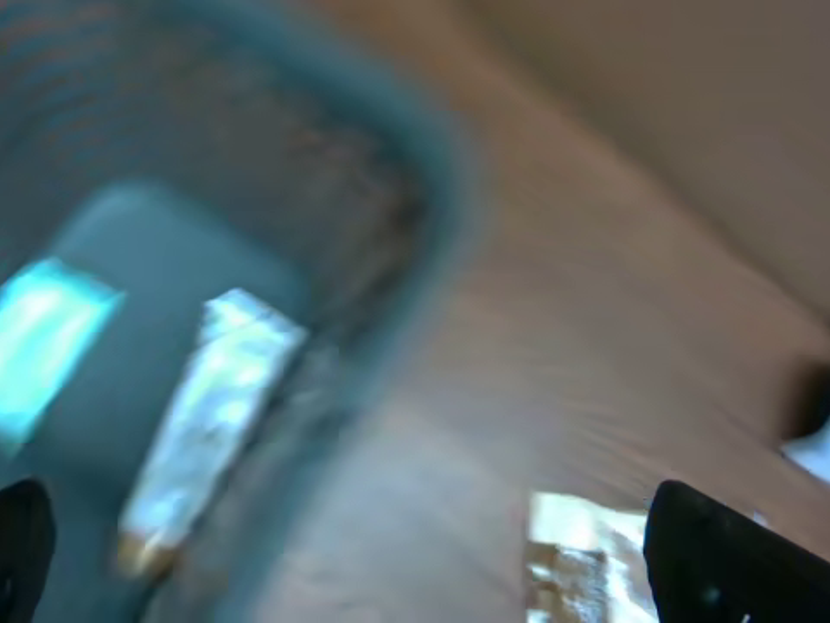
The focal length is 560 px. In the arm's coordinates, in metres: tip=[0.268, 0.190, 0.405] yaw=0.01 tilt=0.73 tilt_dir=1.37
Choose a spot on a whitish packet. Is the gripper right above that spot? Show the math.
Whitish packet: at (210, 424)
Where the gripper would land: (249, 470)
Gap right in the image ≈ -0.035 m
Gap up in the image ≈ 0.035 m
Image right, in the arm's axes = (cos(yaw), sin(yaw)) = (cos(0.01), sin(0.01)) = (1.000, 0.010)
Image up, in the arm's axes = (-sin(yaw), cos(yaw)) = (-0.010, 1.000)
Move = gap right × image right + gap up × image up = -0.035 × (1.000, 0.010) + 0.035 × (-0.010, 1.000) = (-0.035, 0.035) m
New position = tip + move = (0.268, 0.190) + (-0.035, 0.035) = (0.233, 0.225) m
Length of the move = √((-0.035)² + 0.035²) = 0.049 m
Lined up (within 0.02 m)? 0.049 ≥ 0.02, so no
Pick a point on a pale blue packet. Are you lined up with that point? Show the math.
Pale blue packet: at (19, 338)
Where the gripper would land: (249, 470)
Gap right in the image ≈ -0.189 m
Gap up in the image ≈ 0.100 m
Image right, in the arm's axes = (cos(yaw), sin(yaw)) = (cos(0.01), sin(0.01)) = (1.000, 0.010)
Image up, in the arm's axes = (-sin(yaw), cos(yaw)) = (-0.010, 1.000)
Move = gap right × image right + gap up × image up = -0.189 × (1.000, 0.010) + 0.100 × (-0.010, 1.000) = (-0.190, 0.098) m
New position = tip + move = (0.268, 0.190) + (-0.190, 0.098) = (0.078, 0.288) m
Length of the move = √((-0.190)² + 0.098²) = 0.214 m
Lined up (within 0.02 m)? 0.214 ≥ 0.02, so no
